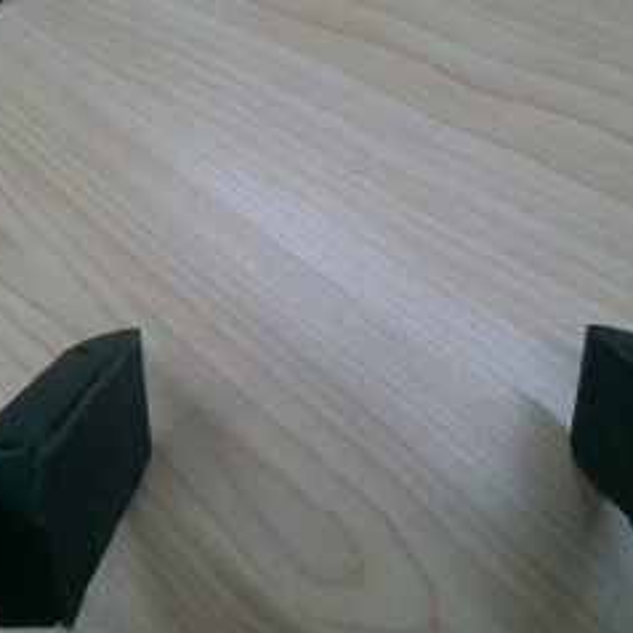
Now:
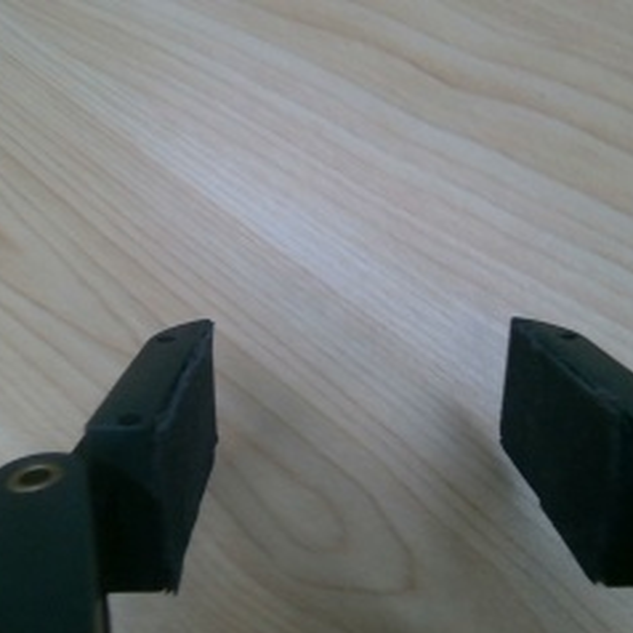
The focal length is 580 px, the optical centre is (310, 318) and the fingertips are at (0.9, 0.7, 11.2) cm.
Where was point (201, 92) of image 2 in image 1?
[216, 93]
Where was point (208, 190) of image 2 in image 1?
[220, 191]
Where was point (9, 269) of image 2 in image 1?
[6, 268]
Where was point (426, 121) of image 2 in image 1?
[452, 125]
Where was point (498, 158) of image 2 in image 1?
[529, 163]
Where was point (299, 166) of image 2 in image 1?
[317, 168]
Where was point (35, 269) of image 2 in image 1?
[34, 269]
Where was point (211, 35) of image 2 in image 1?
[229, 38]
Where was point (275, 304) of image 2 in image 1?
[287, 310]
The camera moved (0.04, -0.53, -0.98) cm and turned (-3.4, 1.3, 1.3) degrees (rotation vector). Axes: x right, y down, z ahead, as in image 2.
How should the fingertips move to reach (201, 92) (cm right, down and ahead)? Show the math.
In image 1: (216, 93)
Lens distortion: small
Without the rotation = (216, 93) rotated by (3.4, -1.3, -1.3) degrees = (194, 54)
Disparity in y = 54 - 92 = -38 px
Pixels from centre = 54 - 318 = -264 px
Depth = (focal length × move down - pixels from centre × move ahead) / disparity = (580 × (-0.53) - (-264) × (-0.98)) / (-38) = (-307.4 - 258.72) / (-38) = -566.12 / (-38) = 14.9 cm
Right of the camera = (x - centre x) × depth / focal length = (201 - 310) × 14.9 / 580 = -2.8 cm
Down from the camera = (y - centre y) × depth / focal length = (92 - 318) × 14.9 / 580 = -5.8 cm
From the fingertips = (right, down, depth) - fingertips = (-2.8, -5.8, 14.9) - (0.9, 0.7, 11.2) = (-3.7, -6.5, 3.7) cm
Would the fingertips close on that exact spot? no
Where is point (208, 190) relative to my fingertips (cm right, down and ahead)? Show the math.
In image 1: (220, 191)
Lens distortion: small
Without the rotation = (220, 191) rotated by (3.4, -1.3, -1.3) degrees = (202, 156)
Disparity in y = 156 - 190 = -34 px
Pixels from centre = 156 - 318 = -162 px
Depth = (focal length × move down - pixels from centre × move ahead) / disparity = (580 × (-0.53) - (-162) × (-0.98)) / (-34) = (-307.4 - 158.76) / (-34) = -466.16 / (-34) = 13.7 cm
Right of the camera = (x - centre x) × depth / focal length = (208 - 310) × 13.7 / 580 = -2.4 cm
Down from the camera = (y - centre y) × depth / focal length = (190 - 318) × 13.7 / 580 = -3.0 cm
From the fingertips = (right, down, depth) - fingertips = (-2.4, -3.0, 13.7) - (0.9, 0.7, 11.2) = (-3.3, -3.7, 2.5) cm
Would the fingertips close on that exact spot? no
